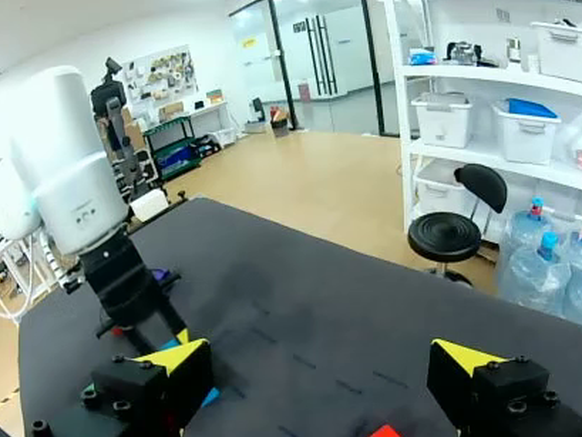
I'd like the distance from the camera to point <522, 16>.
93.2 centimeters

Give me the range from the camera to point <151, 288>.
29.7 centimeters

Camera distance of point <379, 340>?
33.7 centimeters

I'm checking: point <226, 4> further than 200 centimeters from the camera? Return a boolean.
True

